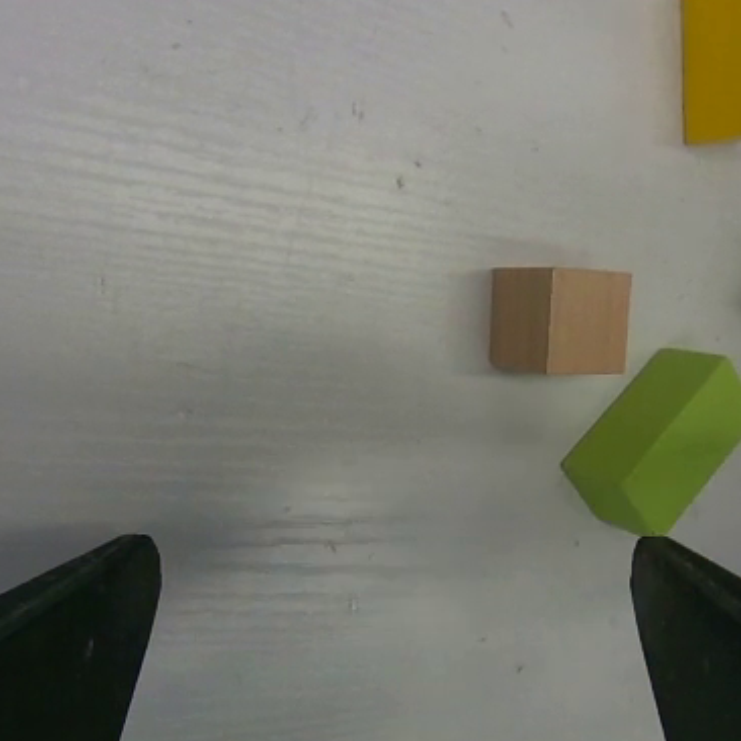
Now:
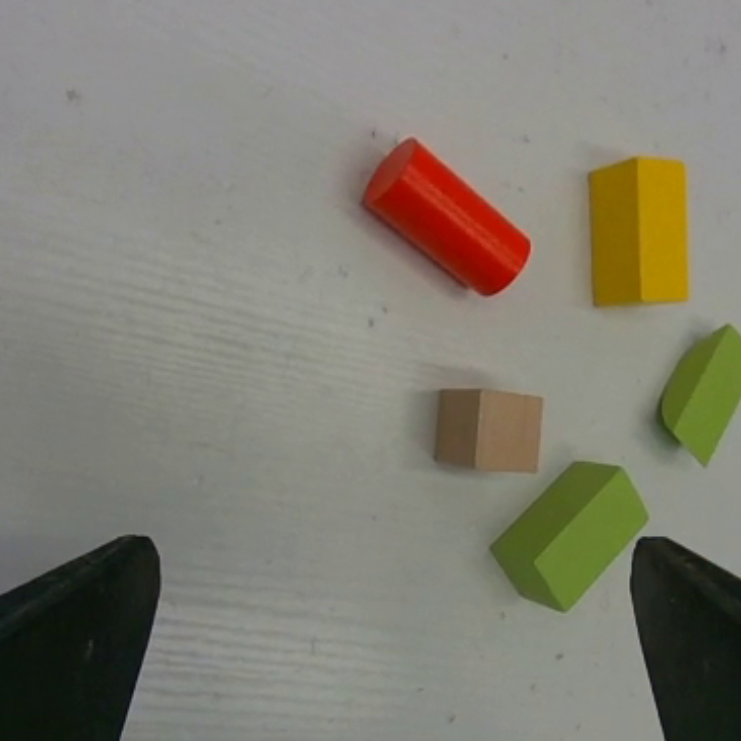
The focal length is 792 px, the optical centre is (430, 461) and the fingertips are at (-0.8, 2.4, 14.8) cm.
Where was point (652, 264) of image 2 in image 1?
out of view
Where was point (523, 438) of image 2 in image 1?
[606, 329]
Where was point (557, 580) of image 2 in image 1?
[644, 499]
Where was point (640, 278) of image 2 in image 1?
out of view
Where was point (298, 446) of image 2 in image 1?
[314, 357]
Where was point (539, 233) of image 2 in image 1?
[616, 44]
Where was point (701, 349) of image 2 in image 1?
out of view
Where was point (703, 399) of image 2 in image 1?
out of view
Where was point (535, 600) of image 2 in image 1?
[616, 524]
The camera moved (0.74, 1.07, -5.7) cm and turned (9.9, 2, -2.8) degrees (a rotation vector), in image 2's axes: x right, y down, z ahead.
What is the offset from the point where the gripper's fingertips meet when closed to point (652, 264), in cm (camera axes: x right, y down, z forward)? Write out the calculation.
Same point in image 1: out of view, so can't triangulate
Depth by eye ~ 27.7 cm
Right of the camera = (x - centre x) * depth / focal length = (652 - 430) * 27.7 / 792 = 7.8 cm
Down from the camera = (y - centre y) * depth / focal length = (264 - 461) * 27.7 / 792 = -6.9 cm
Offset = (right, down, depth) - fingertips = (7.8, -6.9, 27.7) - (-0.8, 2.4, 14.8) = (8.6, -9.3, 12.9) cm
Would the fingertips close on that exact spot? no
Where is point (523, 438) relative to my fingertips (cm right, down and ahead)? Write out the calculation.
Same point in image 1: (606, 329)
Lens distortion: small
Without the rotation = (606, 329) rotated by (-9.9, -2, 2.8) degrees = (578, 475)
Parallax in x = 578 - 523 = 55 px
Pixels from centre = 578 - 430 = 148 px
Depth = (focal length * move right - pixels from centre * move ahead) / parallax = (792 * 0.74 - 148 * (-5.7)) / 55 = (586.08 - (-843.6)) / 55 = 1429.68 / 55 = 26.0 cm
Right of the camera = (x - centre x) * depth / focal length = (523 - 430) * 26.0 / 792 = 3.1 cm
Down from the camera = (y - centre y) * depth / focal length = (438 - 461) * 26.0 / 792 = -0.8 cm
Offset = (right, down, depth) - fingertips = (3.1, -0.8, 26.0) - (-0.8, 2.4, 14.8) = (3.9, -3.2, 11.2) cm
Would the fingertips close on that exact spot? no
